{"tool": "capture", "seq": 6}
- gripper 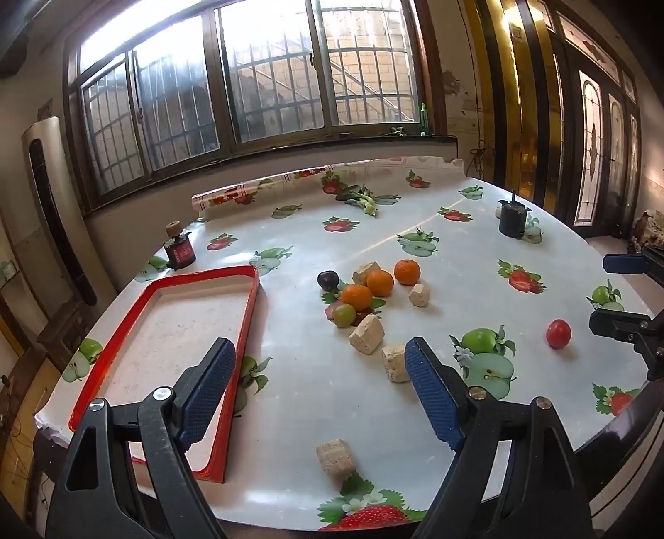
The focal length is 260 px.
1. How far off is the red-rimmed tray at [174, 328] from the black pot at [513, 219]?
Roughly 61 cm.
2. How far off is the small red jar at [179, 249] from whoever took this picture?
About 46 cm.
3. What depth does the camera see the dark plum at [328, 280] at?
I'd say 34 cm.
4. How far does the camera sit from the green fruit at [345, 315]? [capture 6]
28 cm, roughly.
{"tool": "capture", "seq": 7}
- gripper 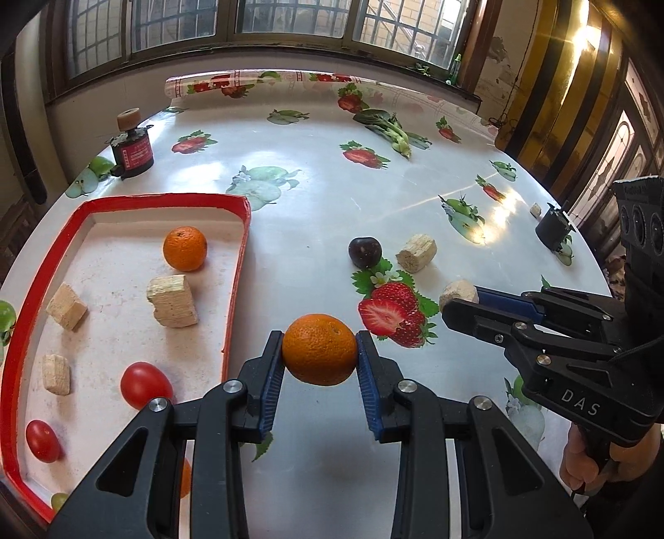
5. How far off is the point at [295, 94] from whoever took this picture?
The camera is 47 cm from the point at [295, 94].
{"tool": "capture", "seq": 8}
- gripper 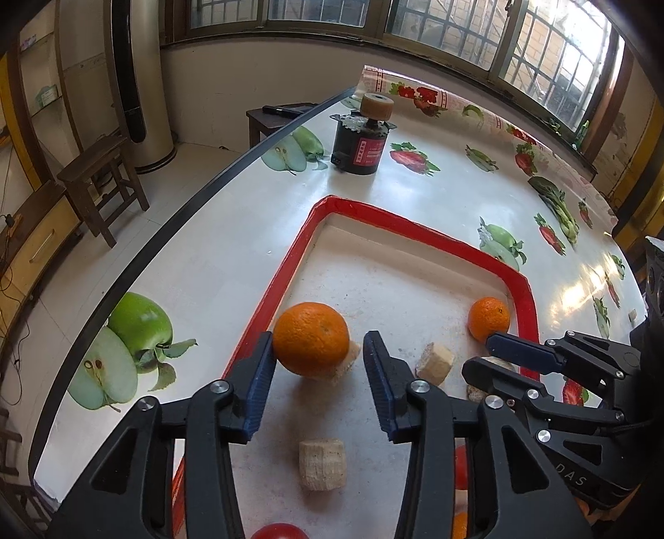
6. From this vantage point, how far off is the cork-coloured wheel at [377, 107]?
It's 22 cm away.
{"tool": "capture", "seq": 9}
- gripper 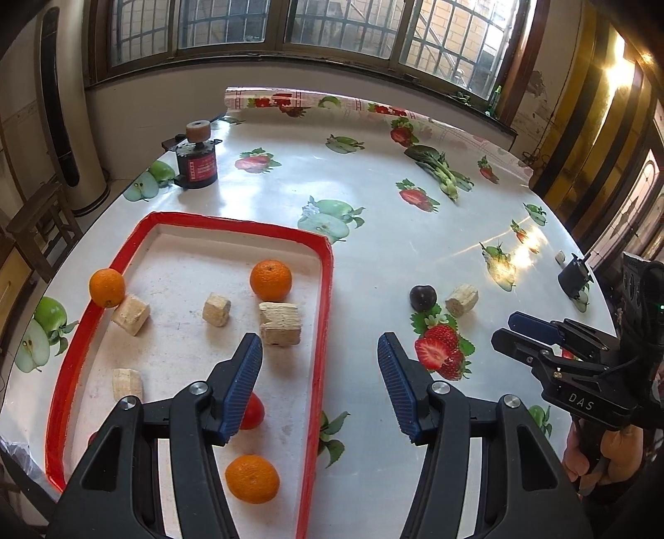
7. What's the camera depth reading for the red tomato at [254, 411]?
Around 15 cm.
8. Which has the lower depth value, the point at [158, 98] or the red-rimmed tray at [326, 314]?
The red-rimmed tray at [326, 314] sits closer.
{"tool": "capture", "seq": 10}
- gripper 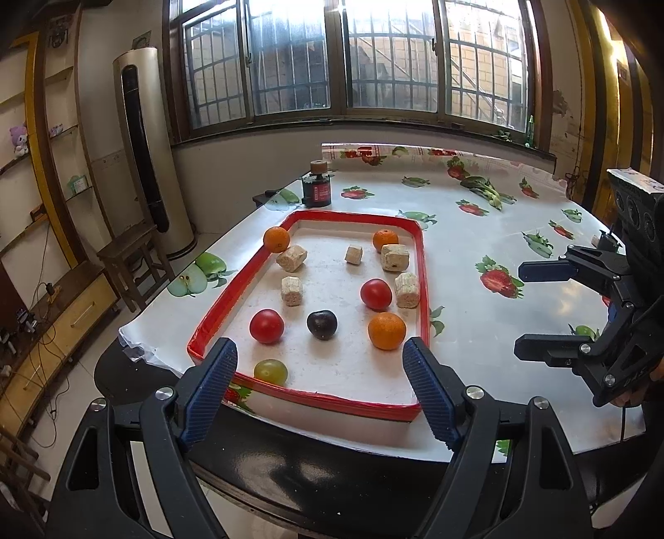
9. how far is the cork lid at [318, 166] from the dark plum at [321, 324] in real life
Just about 35 cm.
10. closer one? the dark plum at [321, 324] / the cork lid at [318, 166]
The dark plum is closer.
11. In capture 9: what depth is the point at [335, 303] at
Depth: 24 cm.
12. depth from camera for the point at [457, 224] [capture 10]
Around 42 cm.
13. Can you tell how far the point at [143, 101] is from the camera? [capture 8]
I'd estimate 104 cm.
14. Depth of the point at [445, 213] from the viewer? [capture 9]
The point at [445, 213] sits about 37 cm away.
